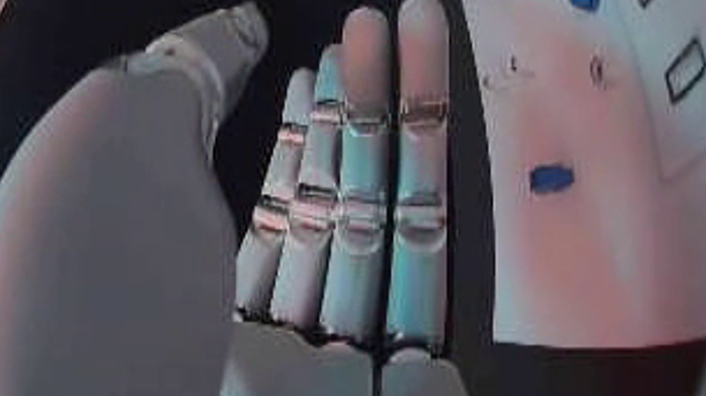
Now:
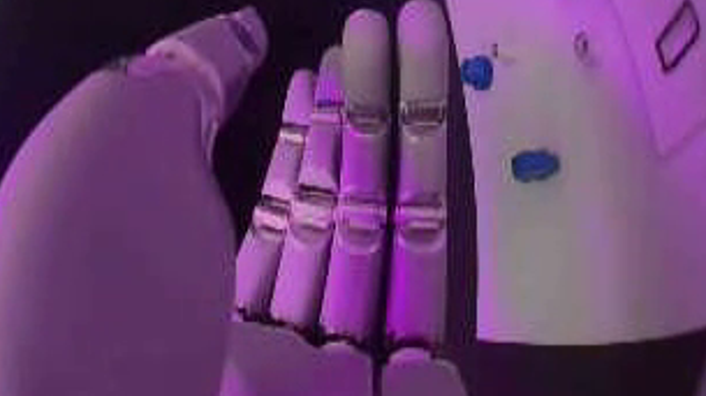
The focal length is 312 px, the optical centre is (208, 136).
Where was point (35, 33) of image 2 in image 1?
[48, 35]
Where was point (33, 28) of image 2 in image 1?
[45, 31]
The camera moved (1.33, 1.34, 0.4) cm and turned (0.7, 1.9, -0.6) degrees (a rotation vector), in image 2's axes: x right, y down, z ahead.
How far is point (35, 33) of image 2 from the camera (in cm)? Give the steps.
Same point in image 1: (48, 35)
Lens distortion: too large to triangulate
Depth by eye ≈ 111.2 cm
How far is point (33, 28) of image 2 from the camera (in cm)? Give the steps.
Same point in image 1: (45, 31)
Lens distortion: too large to triangulate
Depth by eye ≈ 113.2 cm
